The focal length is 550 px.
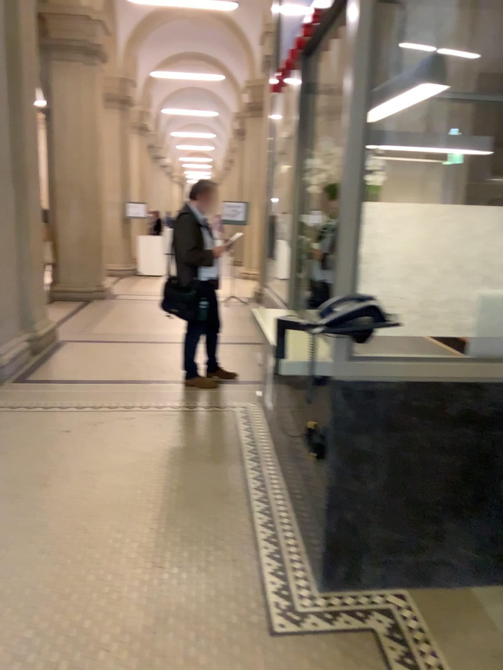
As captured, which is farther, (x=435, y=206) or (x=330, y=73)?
(x=330, y=73)

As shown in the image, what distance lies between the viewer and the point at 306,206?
3.67 m

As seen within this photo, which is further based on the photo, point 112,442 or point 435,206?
point 112,442

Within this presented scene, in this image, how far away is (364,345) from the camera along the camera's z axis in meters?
2.18

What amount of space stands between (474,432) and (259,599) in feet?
3.60

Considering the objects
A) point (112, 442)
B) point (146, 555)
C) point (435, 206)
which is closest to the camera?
point (435, 206)

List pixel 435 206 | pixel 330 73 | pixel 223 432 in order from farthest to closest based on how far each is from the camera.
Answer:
pixel 223 432 → pixel 330 73 → pixel 435 206

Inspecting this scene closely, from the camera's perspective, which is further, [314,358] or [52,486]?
[52,486]

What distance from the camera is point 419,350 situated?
2.17 meters

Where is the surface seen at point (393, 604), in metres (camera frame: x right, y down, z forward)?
(0.57, 1.10, 2.24)

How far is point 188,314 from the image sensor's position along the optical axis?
4828 millimetres

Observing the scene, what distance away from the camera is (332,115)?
303 centimetres

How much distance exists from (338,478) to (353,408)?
0.30 metres

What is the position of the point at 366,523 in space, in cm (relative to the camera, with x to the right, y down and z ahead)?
(47, 78, 227)

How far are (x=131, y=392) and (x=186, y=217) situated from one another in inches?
62.2

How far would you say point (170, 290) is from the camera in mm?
4836

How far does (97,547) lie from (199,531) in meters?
0.48

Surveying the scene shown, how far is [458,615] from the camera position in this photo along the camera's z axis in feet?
7.20

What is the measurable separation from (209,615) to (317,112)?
256 centimetres

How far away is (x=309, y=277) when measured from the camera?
369 centimetres

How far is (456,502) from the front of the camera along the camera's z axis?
2285mm

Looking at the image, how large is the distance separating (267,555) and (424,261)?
1469mm

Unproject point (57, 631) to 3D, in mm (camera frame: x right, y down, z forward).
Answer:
(-717, 1097, 2039)
